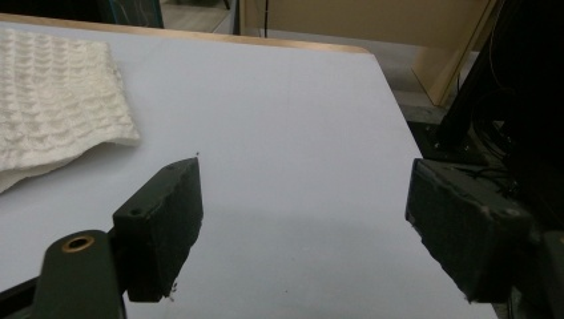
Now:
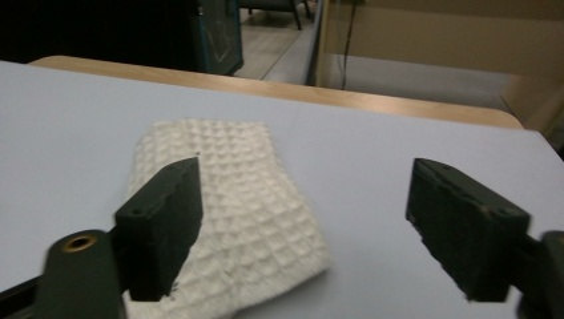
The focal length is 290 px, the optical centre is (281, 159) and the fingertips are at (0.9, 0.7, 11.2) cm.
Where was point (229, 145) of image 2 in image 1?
[55, 54]
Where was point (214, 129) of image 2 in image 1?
[41, 41]
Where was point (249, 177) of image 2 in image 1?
[72, 80]
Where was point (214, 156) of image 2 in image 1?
[32, 60]
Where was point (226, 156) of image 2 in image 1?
[49, 62]
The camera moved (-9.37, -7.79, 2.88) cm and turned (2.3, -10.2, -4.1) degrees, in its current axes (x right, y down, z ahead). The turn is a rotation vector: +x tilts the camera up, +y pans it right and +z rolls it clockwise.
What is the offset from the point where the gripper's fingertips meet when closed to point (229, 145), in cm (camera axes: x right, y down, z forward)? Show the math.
Match in image 1: (55, 54)
Lens distortion: small
Corrected for the turn = (55, 54) rotated by (-2.3, 10.2, 4.1) degrees = (137, 65)
Disparity in x = 137 - 229 = -92 px
Pixels from centre = 137 - 281 = -144 px
Depth = (focal length × move right - pixels from centre × move ahead) / disparity = (290 × (-9.37) - (-144) × 2.88) / (-92) = (-2717.3 - (-414.72)) / (-92) = -2302.58 / (-92) = 25.0 cm
Right of the camera = (x - centre x) × depth / focal length = (229 - 281) × 25.0 / 290 = -4.5 cm
Down from the camera = (y - centre y) × depth / focal length = (145 - 159) × 25.0 / 290 = -1.2 cm
From the fingertips = (right, down, depth) - fingertips = (-4.5, -1.2, 25.0) - (0.9, 0.7, 11.2) = (-5.4, -1.9, 13.8) cm
Between the fingers? no
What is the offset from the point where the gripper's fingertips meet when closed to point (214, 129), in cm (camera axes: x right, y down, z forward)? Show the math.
Match in image 1: (41, 41)
Lens distortion: small
Corrected for the turn = (41, 41) rotated by (-2.3, 10.2, 4.1) degrees = (127, 54)
Disparity in x = 127 - 214 = -87 px
Pixels from centre = 127 - 281 = -154 px
Depth = (focal length × move right - pixels from centre × move ahead) / disparity = (290 × (-9.37) - (-154) × 2.88) / (-87) = (-2717.3 - (-443.52)) / (-87) = -2273.78 / (-87) = 26.1 cm
Right of the camera = (x - centre x) × depth / focal length = (214 - 281) × 26.1 / 290 = -6.0 cm
Down from the camera = (y - centre y) × depth / focal length = (129 - 159) × 26.1 / 290 = -2.7 cm
From the fingertips = (right, down, depth) - fingertips = (-6.0, -2.7, 26.1) - (0.9, 0.7, 11.2) = (-6.9, -3.4, 14.9) cm
Between the fingers? no
